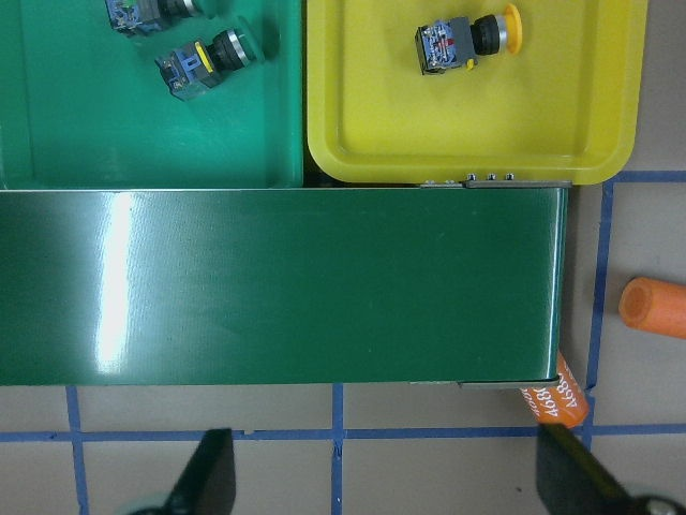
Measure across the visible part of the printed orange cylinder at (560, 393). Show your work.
Real size: about 4.4 cm
Edge pixels: (532, 410), (578, 384)
Apparent size = sqrt((578 - 532)^2 + (410 - 384)^2) = 53 px
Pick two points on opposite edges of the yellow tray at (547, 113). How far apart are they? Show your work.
Real size: about 26.2 cm
Edge pixels: (308, 92), (638, 92)
Apparent size = 638 - 308 = 330 px
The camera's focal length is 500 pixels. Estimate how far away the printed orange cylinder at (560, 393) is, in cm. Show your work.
Distance = focal length * real size / apparent size = 500 * 4.4 / 53 = 41.5 cm
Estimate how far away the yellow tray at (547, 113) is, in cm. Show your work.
Distance = focal length * real size / apparent size = 500 * 26.2 / 330 = 39.7 cm
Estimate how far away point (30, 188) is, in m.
0.418
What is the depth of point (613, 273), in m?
0.450
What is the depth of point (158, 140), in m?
0.421
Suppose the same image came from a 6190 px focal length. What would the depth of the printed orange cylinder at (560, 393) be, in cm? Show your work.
Distance = focal length * real size / apparent size = 6190 * 4.4 / 53 = 513.9 cm
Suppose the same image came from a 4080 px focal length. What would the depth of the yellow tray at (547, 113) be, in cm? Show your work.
Distance = focal length * real size / apparent size = 4080 * 26.2 / 330 = 323.9 cm
